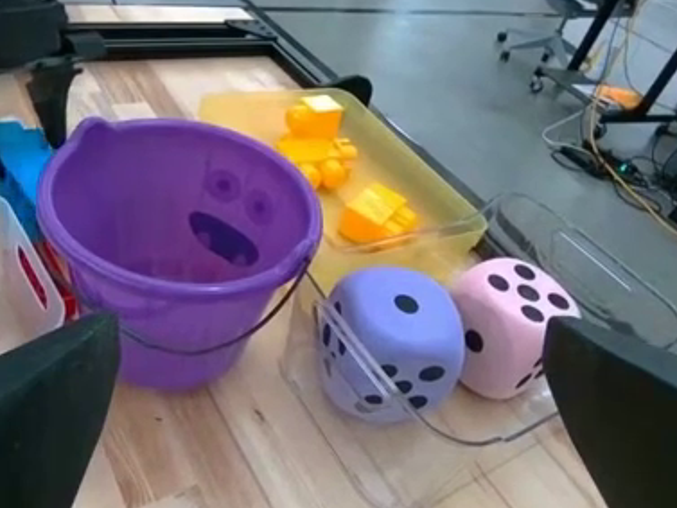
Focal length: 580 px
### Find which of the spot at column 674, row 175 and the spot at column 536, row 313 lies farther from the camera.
The spot at column 674, row 175.

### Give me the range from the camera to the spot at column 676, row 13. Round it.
4.09 meters.

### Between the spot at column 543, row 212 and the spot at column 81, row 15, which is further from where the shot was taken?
The spot at column 81, row 15.

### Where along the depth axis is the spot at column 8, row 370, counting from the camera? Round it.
0.07 meters.

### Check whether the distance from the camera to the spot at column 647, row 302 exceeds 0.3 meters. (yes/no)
Yes.

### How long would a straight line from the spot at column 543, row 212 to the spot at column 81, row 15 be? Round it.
0.67 meters.

